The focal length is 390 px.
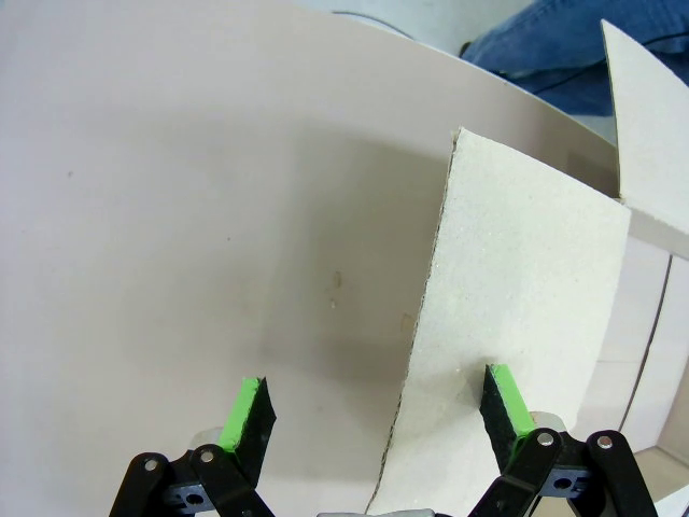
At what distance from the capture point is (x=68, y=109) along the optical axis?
200mm

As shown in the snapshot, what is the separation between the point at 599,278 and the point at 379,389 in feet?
0.550

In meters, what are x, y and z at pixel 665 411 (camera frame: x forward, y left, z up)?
(0.356, -0.418, -0.192)

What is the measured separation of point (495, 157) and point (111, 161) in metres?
0.221

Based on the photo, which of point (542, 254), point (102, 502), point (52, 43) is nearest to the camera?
point (542, 254)

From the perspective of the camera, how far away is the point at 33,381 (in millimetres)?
218

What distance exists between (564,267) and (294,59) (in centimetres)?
19.8

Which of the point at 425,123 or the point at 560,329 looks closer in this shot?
the point at 560,329

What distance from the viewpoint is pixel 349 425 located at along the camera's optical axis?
267 millimetres

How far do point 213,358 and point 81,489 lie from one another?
0.186 meters

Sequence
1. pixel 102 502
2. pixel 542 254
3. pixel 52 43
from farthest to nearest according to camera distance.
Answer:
1. pixel 102 502
2. pixel 52 43
3. pixel 542 254

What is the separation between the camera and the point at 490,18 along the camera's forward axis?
3.717 feet

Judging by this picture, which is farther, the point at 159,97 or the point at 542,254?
the point at 159,97

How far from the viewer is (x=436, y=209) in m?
0.257

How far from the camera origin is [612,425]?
32.8 centimetres

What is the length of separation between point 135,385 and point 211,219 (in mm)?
127

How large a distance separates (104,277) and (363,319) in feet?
0.572

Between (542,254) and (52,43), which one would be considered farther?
(52,43)

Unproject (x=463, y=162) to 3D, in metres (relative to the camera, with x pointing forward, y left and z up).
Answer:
(0.131, -0.042, 0.036)

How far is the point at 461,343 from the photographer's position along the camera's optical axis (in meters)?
0.141

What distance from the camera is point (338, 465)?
0.271 meters

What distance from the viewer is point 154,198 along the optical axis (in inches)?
8.72

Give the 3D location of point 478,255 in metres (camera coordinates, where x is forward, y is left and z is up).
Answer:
(0.138, -0.049, 0.003)
